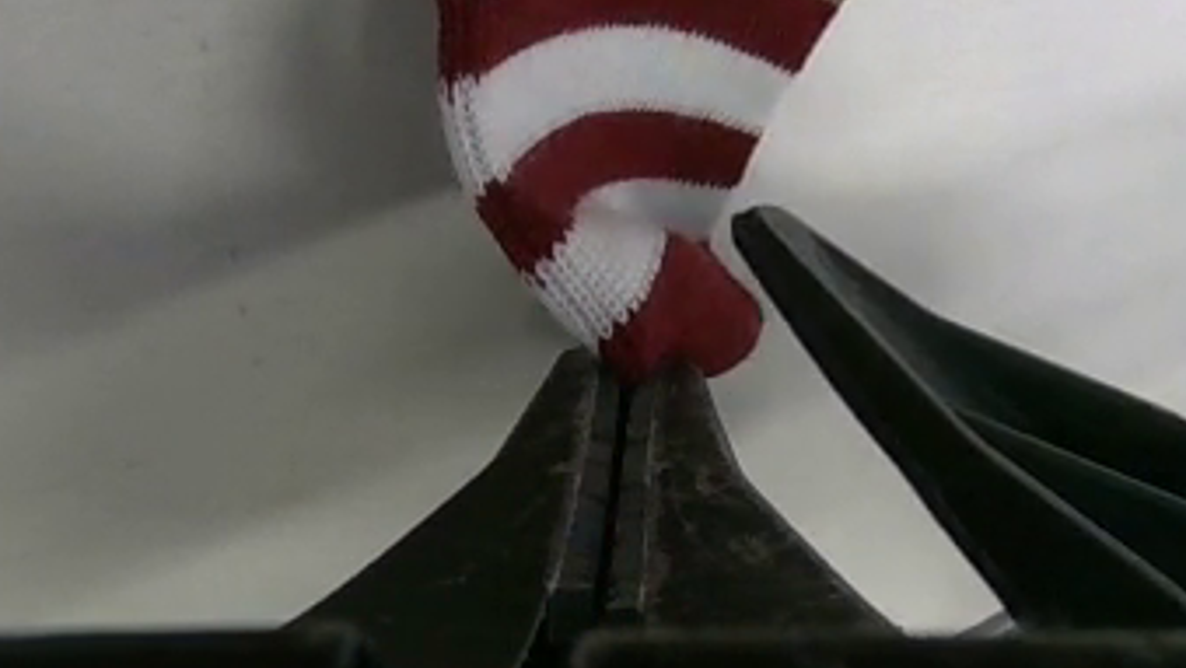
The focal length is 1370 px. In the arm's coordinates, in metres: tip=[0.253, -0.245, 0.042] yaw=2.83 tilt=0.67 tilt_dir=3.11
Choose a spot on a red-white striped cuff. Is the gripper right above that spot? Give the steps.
Red-white striped cuff: at (617, 71)
Where the gripper would land: (568, 315)
Offset right in the image: about 0.019 m
Offset up in the image: about 0.018 m
Image right, in the arm's axes = (cos(yaw), sin(yaw)) = (cos(2.83), sin(2.83)) = (-0.952, 0.307)
Image up, in the arm's axes = (-sin(yaw), cos(yaw)) = (-0.307, -0.952)
Move = offset right * image right + offset up * image up = 0.019 * (-0.952, 0.307) + 0.018 * (-0.307, -0.952) = (-0.024, -0.011) m
Target = tip + move = (0.253, -0.245) + (-0.024, -0.011) = (0.229, -0.256) m
Length of the move = sqrt((-0.024)^2 + (-0.011)^2) = 0.026 m
Lined up (within 0.02 m)? 0.026 >= 0.02, so no
